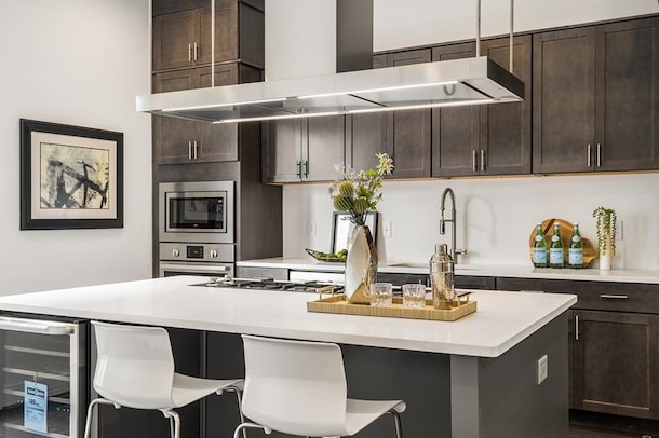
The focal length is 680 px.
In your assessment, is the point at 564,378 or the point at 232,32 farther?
the point at 232,32

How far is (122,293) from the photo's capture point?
318 centimetres

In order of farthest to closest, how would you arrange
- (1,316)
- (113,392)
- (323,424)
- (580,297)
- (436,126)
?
(436,126) > (580,297) > (1,316) > (113,392) > (323,424)

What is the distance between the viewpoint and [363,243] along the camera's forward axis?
264 cm

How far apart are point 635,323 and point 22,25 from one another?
4.23m

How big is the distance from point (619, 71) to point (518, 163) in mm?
803

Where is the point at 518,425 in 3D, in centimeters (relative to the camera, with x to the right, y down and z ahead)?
(66, 72, 236)

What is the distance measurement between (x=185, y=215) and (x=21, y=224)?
125 cm

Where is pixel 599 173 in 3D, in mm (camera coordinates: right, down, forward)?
(1663, -283, 4180)

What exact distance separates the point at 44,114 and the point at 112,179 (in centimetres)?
73

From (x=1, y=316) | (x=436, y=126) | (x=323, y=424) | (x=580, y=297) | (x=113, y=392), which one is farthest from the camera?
(x=436, y=126)

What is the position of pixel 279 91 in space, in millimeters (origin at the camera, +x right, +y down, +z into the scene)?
(-219, -557, 2957)

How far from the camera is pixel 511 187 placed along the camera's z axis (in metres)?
4.68

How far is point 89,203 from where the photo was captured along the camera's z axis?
493 cm

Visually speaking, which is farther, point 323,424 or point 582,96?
point 582,96

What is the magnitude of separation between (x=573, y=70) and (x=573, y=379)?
188 cm

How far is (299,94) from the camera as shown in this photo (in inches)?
115

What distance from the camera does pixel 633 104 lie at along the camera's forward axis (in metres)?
4.03

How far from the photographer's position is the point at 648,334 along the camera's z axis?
3.77 metres

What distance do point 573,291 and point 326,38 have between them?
2018 mm

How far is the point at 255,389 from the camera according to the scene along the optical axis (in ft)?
7.13

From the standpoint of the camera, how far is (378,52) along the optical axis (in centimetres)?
482
